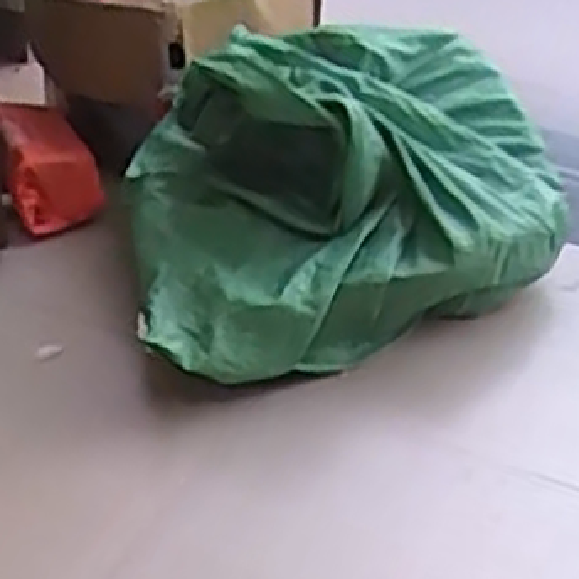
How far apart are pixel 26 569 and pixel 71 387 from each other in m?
0.32

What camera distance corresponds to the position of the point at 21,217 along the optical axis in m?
1.93

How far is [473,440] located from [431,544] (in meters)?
0.20

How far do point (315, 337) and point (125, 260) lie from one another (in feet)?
1.22

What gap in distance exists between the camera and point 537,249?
168.9cm

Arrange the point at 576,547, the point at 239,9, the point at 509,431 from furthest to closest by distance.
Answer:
the point at 239,9
the point at 509,431
the point at 576,547

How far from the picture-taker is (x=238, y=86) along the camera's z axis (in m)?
1.63

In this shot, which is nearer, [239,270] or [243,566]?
[243,566]

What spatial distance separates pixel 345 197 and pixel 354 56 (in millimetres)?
289

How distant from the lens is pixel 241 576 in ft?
4.62

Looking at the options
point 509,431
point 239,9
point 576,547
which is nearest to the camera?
point 576,547

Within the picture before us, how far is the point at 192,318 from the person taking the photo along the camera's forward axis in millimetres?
1561

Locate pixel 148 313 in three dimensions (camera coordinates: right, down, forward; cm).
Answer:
(-18.6, 3.2, 154.9)

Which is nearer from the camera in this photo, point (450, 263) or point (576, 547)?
point (576, 547)

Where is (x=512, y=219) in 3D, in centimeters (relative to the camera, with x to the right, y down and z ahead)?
(32.6, -10.2, 172.4)

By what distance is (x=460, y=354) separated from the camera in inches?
65.93

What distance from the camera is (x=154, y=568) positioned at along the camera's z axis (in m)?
1.43

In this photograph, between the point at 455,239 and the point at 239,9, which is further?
the point at 239,9

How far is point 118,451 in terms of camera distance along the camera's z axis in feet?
5.26

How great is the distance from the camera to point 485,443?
152.6 cm

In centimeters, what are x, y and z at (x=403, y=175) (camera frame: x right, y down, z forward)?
(16.3, -16.2, 169.5)

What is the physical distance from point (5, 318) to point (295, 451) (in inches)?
19.78

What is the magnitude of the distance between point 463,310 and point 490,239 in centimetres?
14.0
